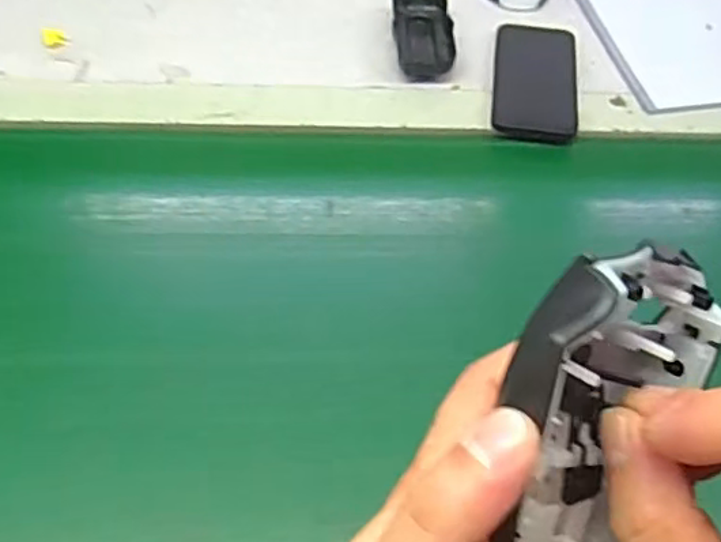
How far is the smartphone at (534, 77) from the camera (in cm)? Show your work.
Edges: (535, 26), (535, 142)
Actual size across the line of sight ≈ 10.4 cm
Size in the image = 142 - 26 = 116 px
Focal length ≈ 760 px
Distance = focal length × actual size / size in the image = 760 × 10.4 / 116 = 68.1 cm
